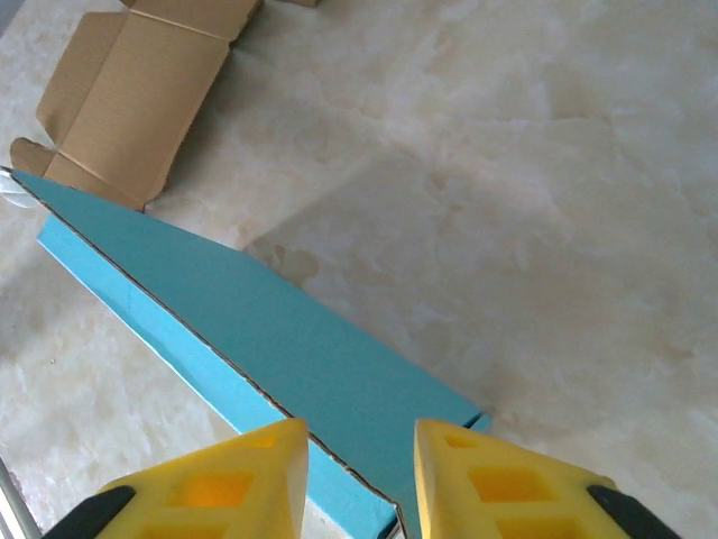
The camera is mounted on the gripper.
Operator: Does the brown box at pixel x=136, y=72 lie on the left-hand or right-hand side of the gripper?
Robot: left
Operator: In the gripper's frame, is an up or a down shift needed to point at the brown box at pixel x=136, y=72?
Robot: up
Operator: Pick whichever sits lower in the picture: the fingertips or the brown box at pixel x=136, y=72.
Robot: the fingertips
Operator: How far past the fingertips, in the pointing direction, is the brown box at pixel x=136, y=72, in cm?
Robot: 37.0
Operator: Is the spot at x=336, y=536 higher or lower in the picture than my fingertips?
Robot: lower
